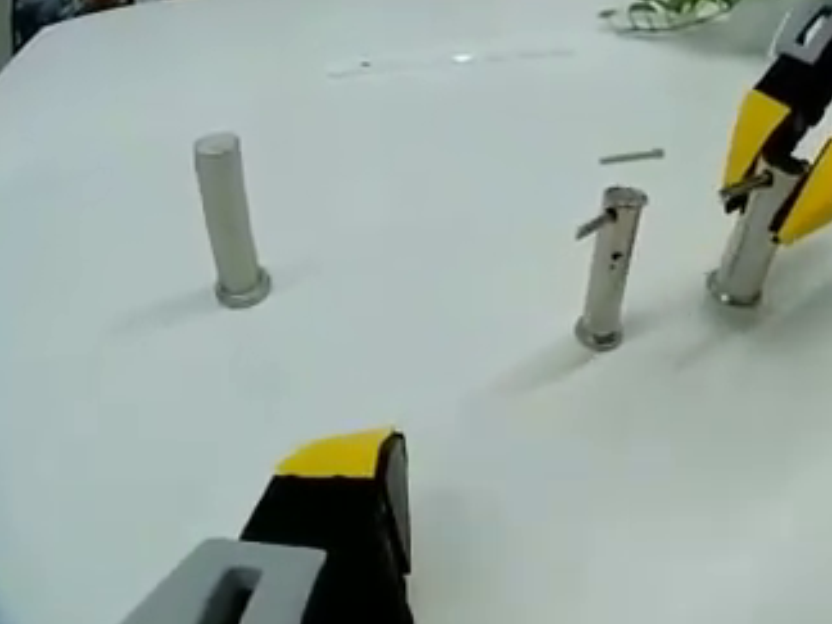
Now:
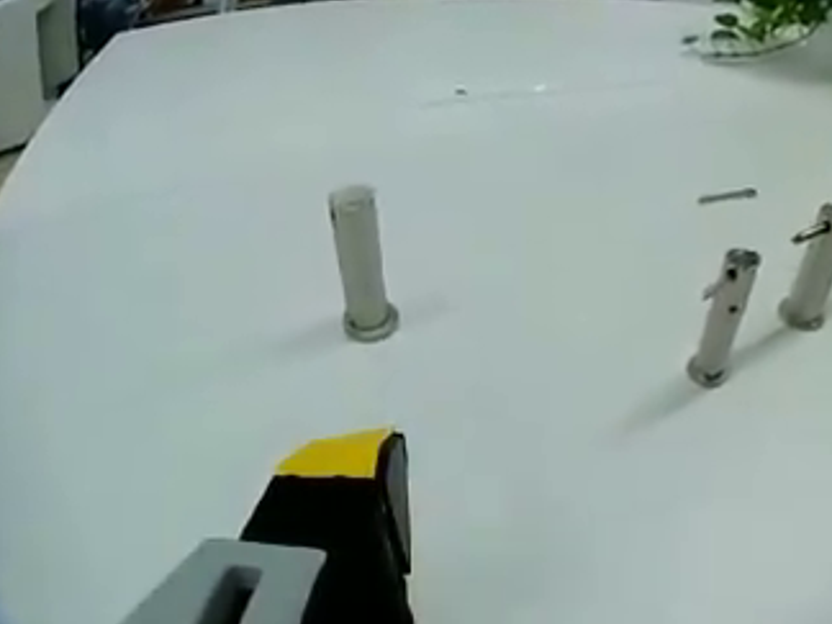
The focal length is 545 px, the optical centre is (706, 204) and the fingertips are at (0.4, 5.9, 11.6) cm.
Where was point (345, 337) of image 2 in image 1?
[215, 305]
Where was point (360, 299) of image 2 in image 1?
[229, 262]
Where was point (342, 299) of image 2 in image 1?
[213, 265]
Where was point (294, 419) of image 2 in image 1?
[160, 392]
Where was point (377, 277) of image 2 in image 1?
[246, 238]
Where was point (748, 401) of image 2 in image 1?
[644, 366]
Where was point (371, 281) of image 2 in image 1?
[238, 242]
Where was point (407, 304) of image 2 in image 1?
[280, 269]
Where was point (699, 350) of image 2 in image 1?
[586, 309]
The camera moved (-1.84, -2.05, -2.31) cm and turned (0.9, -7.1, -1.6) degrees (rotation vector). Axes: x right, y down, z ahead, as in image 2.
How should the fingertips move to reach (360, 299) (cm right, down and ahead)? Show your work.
In image 1: (229, 262)
Lens distortion: too large to triangulate
Estimated depth ≈ 18.8 cm
Right of the camera ≈ -14.2 cm
Down from the camera ≈ 3.9 cm
Offset = (right, down, depth) − fingertips = (-14.2, 3.9, 18.8) − (0.4, 5.9, 11.6) = (-14.6, -2.0, 7.2) cm
Between the fingers? no
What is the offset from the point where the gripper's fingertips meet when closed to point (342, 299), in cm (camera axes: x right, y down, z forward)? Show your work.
In image 1: (213, 265)
Lens distortion: too large to triangulate
Estimated depth ≈ 21.0 cm
Right of the camera ≈ -17.0 cm
Down from the camera ≈ 4.4 cm
Offset = (right, down, depth) − fingertips = (-17.0, 4.4, 21.0) − (0.4, 5.9, 11.6) = (-17.4, -1.5, 9.4) cm
Between the fingers? no
